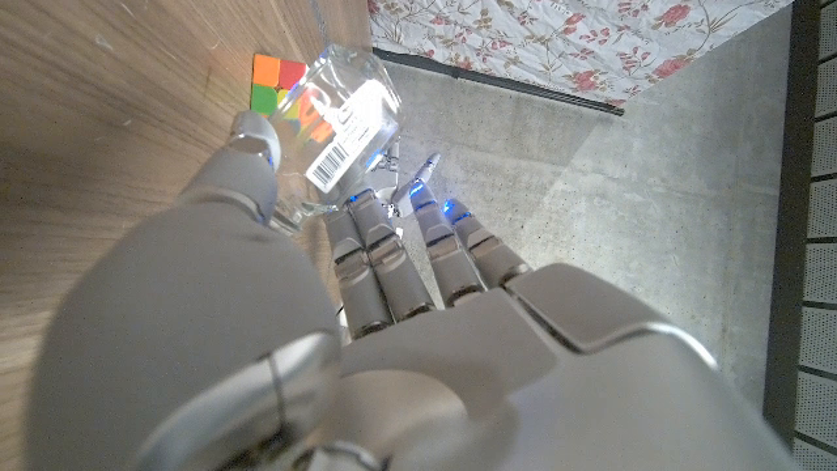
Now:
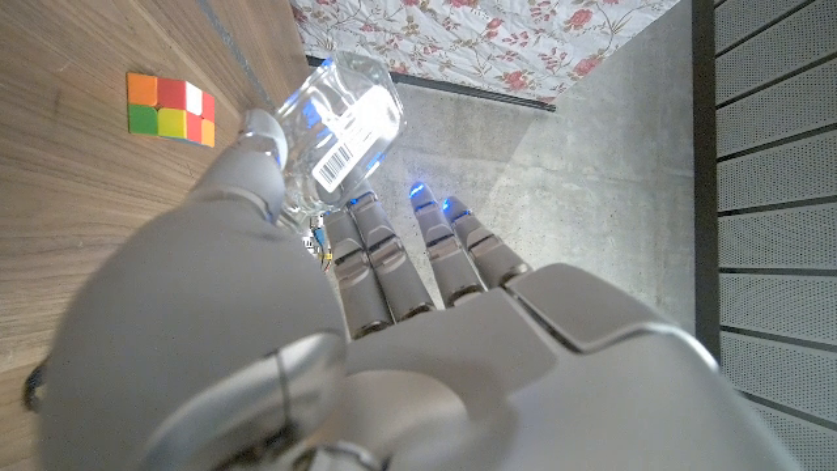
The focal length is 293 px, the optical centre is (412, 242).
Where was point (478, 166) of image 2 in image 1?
[533, 168]
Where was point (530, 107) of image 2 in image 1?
[595, 110]
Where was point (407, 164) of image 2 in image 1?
[460, 161]
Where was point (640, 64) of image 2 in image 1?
[724, 68]
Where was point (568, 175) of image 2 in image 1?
[630, 185]
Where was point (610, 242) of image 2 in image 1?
[672, 260]
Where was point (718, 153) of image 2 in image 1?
[813, 172]
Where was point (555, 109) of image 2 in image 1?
[622, 113]
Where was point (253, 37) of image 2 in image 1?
[338, 25]
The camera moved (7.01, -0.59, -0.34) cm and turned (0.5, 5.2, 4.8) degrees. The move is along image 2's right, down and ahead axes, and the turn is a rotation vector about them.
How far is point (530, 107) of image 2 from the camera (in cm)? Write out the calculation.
In image 1: (595, 110)
Lens distortion: small, but non-square pixels can throw off triangulation
Estimated depth ≈ 111.9 cm
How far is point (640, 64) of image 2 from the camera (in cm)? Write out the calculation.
In image 1: (724, 68)
Lens distortion: small, but non-square pixels can throw off triangulation
Estimated depth ≈ 121.9 cm
